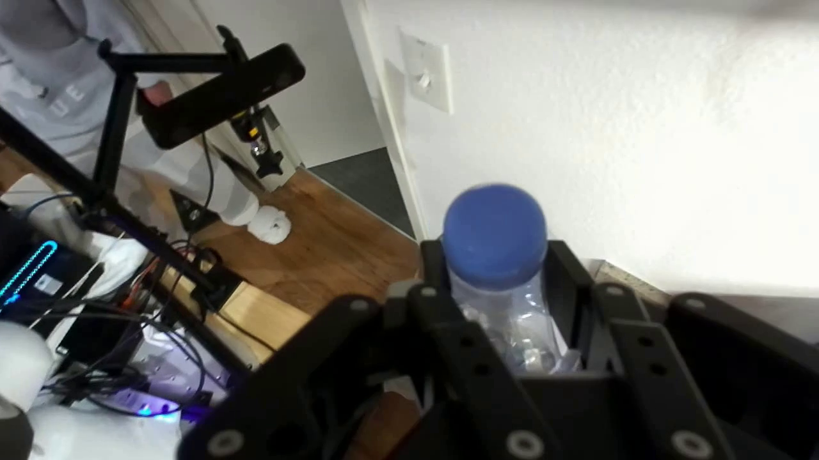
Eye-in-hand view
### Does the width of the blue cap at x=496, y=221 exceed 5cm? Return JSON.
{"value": false}

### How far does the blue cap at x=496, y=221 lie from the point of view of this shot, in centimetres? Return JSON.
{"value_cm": 14.9}

